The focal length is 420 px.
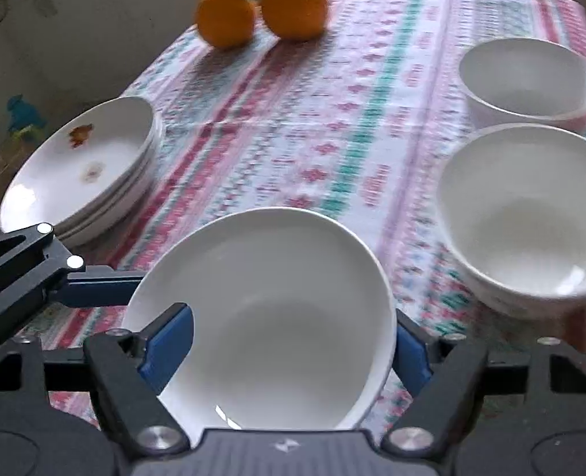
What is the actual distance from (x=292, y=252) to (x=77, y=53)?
1.749 meters

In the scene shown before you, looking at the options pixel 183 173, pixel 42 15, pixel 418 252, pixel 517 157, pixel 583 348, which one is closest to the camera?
pixel 583 348

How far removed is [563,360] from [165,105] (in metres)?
0.462

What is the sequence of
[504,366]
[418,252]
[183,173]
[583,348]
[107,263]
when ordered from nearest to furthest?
1. [504,366]
2. [583,348]
3. [418,252]
4. [107,263]
5. [183,173]

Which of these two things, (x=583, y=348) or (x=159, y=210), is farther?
(x=159, y=210)

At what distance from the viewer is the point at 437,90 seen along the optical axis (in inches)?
13.15

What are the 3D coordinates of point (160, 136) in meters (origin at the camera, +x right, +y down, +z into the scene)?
(-0.111, -0.083, 0.337)

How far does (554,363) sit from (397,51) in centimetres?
38.3

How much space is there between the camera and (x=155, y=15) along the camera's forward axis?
4.036ft

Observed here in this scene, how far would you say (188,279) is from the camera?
0.551ft

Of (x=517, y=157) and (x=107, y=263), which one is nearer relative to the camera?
(x=517, y=157)

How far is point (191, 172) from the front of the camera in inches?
14.03

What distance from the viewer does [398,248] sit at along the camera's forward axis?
250mm

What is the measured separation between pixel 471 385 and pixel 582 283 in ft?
0.530

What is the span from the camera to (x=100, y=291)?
172mm

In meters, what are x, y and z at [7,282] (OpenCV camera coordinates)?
(-0.127, 0.021, 0.159)

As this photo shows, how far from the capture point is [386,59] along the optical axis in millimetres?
386

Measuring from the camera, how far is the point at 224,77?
450mm

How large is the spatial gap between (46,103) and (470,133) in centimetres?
196.8

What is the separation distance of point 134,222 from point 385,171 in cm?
20.3

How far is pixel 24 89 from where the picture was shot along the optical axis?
1575 mm

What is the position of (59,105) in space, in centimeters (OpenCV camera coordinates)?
(-109.9, -61.0, 172.7)

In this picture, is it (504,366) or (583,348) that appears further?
(583,348)
